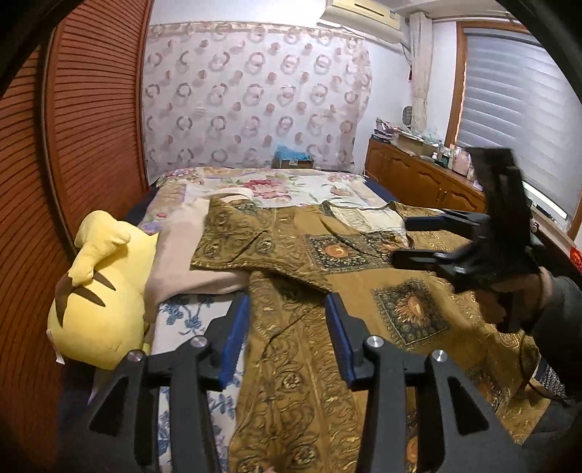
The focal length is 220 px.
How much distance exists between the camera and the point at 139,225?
68.7 cm

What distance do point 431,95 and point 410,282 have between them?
2436 millimetres

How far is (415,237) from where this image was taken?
38.8 centimetres

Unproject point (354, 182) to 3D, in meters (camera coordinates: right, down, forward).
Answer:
(0.459, -0.415, 1.479)

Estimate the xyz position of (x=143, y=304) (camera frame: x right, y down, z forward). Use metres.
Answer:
(-0.335, 0.144, 0.426)

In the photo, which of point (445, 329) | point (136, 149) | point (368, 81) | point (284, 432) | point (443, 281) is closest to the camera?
point (284, 432)

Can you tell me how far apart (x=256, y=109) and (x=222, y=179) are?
991 millimetres

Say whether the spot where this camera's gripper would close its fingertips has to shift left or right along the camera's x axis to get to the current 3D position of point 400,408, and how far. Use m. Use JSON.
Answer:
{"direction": "right", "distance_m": 0.031}

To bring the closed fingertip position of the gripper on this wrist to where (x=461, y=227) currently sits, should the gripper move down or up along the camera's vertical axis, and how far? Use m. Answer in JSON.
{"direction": "up", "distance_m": 0.051}

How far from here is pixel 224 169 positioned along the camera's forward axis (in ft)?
4.609

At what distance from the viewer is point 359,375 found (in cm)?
6.3

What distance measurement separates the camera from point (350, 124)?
2.029 meters

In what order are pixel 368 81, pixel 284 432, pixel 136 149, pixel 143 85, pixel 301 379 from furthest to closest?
pixel 368 81 > pixel 143 85 > pixel 136 149 > pixel 301 379 > pixel 284 432

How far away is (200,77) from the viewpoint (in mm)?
1468

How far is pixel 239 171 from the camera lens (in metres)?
1.410

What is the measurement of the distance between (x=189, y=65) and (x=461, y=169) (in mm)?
2508

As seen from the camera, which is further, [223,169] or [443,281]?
[223,169]

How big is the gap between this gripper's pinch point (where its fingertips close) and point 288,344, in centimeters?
9.4

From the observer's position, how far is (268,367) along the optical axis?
17.5cm

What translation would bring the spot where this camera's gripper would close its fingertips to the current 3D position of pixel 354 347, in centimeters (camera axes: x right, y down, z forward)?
(2.5, 0.4, -5.6)

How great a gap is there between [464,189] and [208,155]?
7.118ft

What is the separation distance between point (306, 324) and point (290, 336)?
24mm

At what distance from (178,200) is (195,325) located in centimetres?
89.4

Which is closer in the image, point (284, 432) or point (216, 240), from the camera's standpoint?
point (284, 432)

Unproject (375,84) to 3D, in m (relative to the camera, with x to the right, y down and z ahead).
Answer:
(0.942, -1.691, 1.838)

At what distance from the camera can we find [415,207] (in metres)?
0.520
